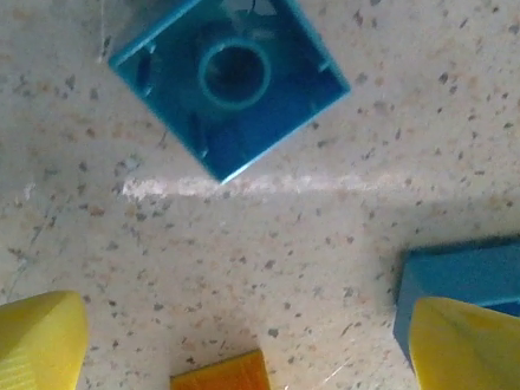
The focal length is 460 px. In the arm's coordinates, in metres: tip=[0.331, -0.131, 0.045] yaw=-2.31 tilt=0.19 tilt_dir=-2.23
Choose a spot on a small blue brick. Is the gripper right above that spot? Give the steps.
Small blue brick: pixel (232, 67)
Spot straight below the gripper: (223, 223)
Offset right in the image ≈ 0.001 m
Offset up in the image ≈ 0.047 m
Image right, in the arm's axes = (cos(yaw), sin(yaw)) = (cos(-2.31), sin(-2.31)) = (-0.674, -0.739)
Image up, in the arm's axes = (-sin(yaw), cos(yaw)) = (0.739, -0.674)
Move = offset right * image right + offset up * image up = 0.001 * (-0.674, -0.739) + 0.047 * (0.739, -0.674) = (0.034, -0.032) m
Goal = tip + move = (0.331, -0.131) + (0.034, -0.032) = (0.365, -0.163) m
Length of the move = sqrt(0.034^2 + (-0.032)^2) = 0.047 m
Lined up (within 0.02 m)? 0.047 >= 0.02, so no
